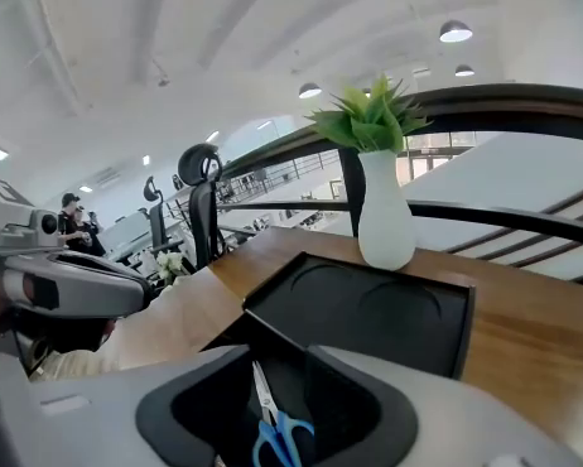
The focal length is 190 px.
Between the spot at (144,125) and the tray at (384,309), the lens is nearest to the tray at (384,309).
The image puts the white vase at (384,222) at a depth of 295mm.
The direct distance between the white vase at (384,222) and the tray at (384,309) works out to 157mm.
Of the spot at (143,251) and the spot at (346,97), the one with the larger depth is the spot at (143,251).
